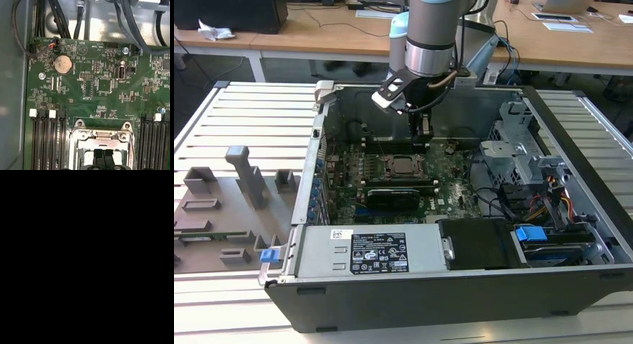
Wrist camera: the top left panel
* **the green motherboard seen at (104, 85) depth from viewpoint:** 20.1 cm
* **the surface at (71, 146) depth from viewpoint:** 19.9 cm
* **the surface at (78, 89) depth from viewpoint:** 20.1 cm
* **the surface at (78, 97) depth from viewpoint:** 20.1 cm
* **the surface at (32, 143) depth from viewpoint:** 19.7 cm
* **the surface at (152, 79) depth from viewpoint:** 20.1 cm
